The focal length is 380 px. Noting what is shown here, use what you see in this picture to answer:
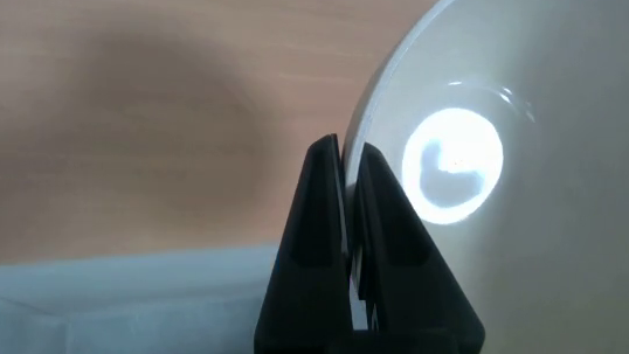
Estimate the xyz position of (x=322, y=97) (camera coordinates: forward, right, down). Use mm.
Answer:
(353, 7, -74)

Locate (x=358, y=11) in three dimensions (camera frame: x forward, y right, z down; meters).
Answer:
(0.410, 0.048, -0.181)

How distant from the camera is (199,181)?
289mm

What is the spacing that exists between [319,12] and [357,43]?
0.05 metres

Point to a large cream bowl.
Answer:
[551, 188]

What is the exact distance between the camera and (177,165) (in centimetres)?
28.7

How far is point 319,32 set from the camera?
377 mm

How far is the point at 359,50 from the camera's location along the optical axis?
391 mm

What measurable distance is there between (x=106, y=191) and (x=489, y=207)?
0.24 meters

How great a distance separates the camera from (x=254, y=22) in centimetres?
34.7

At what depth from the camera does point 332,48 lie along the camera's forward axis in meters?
0.38

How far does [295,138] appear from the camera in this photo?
32.9 centimetres

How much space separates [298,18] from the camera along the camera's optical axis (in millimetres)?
370

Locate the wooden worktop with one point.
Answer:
[118,94]
